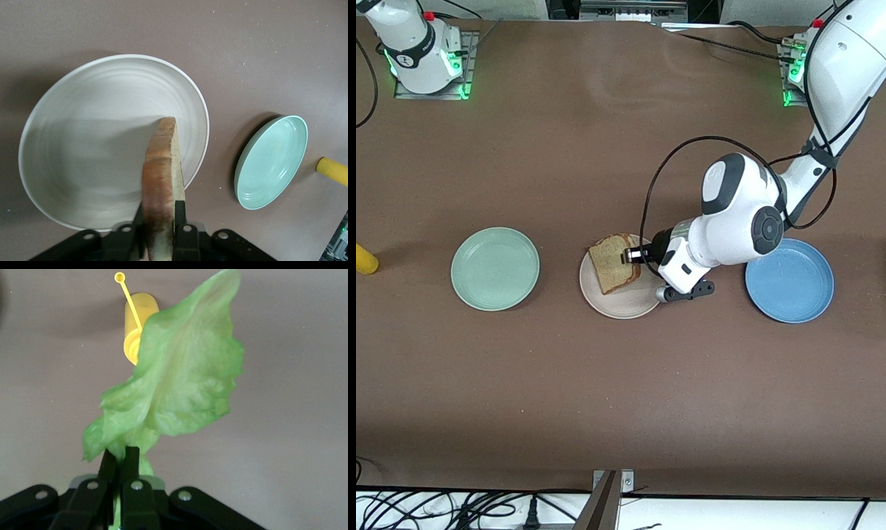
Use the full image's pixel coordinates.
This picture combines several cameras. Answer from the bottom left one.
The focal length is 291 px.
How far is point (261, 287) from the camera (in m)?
0.419
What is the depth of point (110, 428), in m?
0.137
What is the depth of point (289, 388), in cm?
50.6
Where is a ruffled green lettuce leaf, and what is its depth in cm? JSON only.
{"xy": [178, 373], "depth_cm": 13.3}
